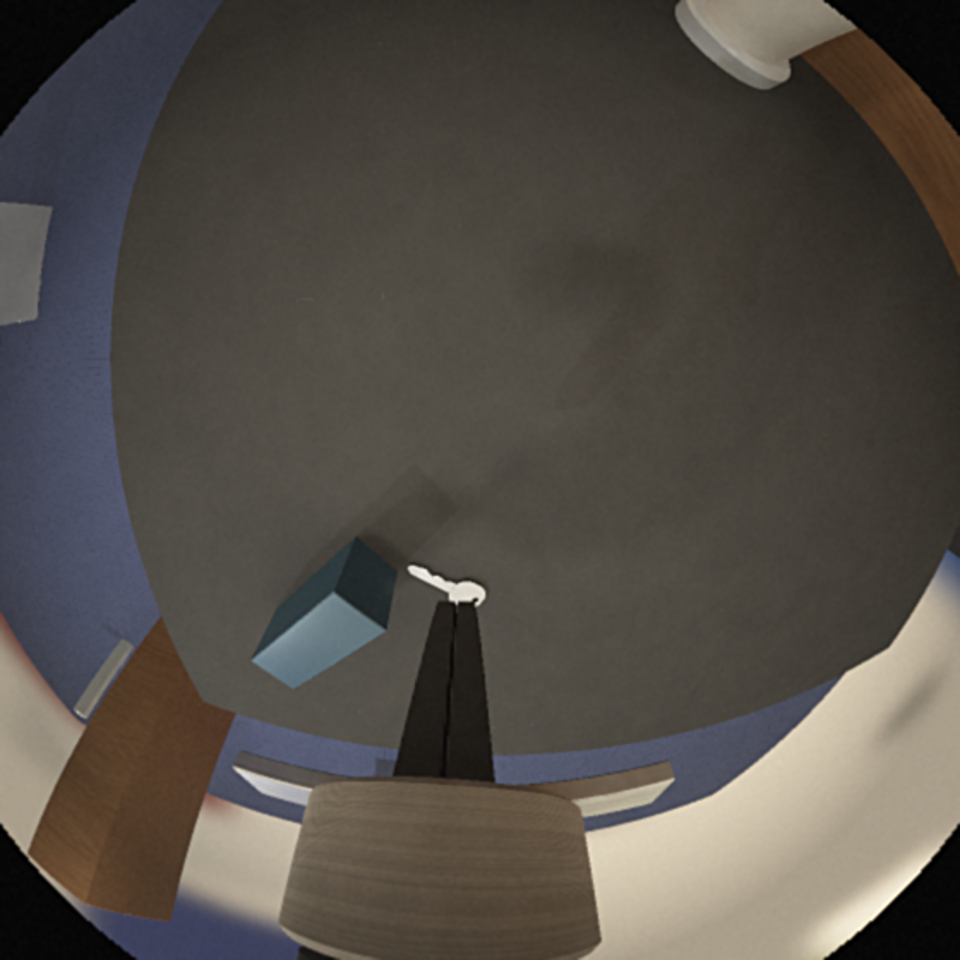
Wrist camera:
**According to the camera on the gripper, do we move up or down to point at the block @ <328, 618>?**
down

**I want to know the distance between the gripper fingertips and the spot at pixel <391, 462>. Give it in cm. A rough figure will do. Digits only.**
8

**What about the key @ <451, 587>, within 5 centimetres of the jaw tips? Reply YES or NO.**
NO

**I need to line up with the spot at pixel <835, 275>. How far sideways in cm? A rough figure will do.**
26 to the right

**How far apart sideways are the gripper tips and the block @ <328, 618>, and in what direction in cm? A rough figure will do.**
6 to the left

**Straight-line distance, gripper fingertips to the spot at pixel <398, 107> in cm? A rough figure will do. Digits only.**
23

